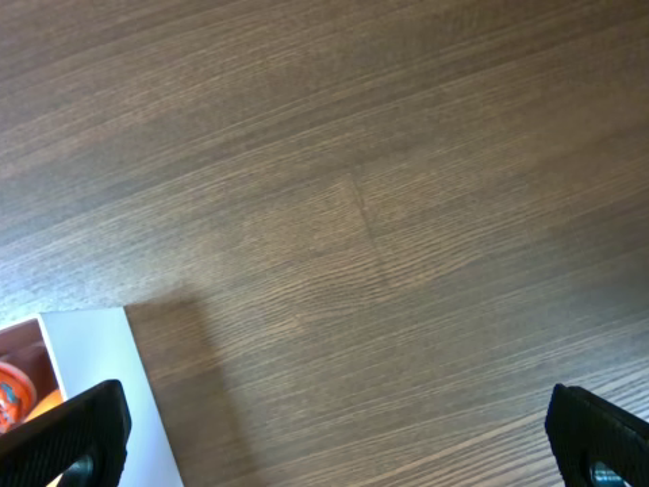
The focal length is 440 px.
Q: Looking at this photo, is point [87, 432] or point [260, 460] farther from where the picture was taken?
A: point [260, 460]
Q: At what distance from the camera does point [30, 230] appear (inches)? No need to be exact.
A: Its depth is about 15 inches.
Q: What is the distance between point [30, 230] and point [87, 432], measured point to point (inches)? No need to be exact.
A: The distance is about 14 inches.
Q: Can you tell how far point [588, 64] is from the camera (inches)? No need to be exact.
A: About 13 inches from the camera.
